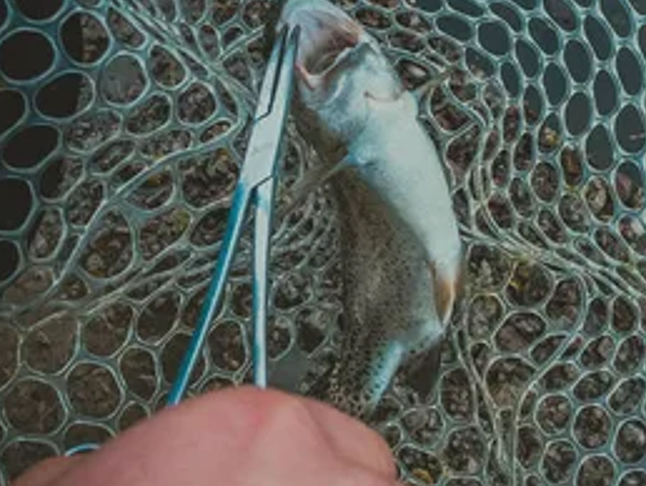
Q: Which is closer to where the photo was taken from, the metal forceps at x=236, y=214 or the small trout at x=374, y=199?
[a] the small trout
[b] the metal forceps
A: [b] the metal forceps
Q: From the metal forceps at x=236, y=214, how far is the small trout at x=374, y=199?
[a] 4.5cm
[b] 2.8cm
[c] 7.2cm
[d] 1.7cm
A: [c] 7.2cm
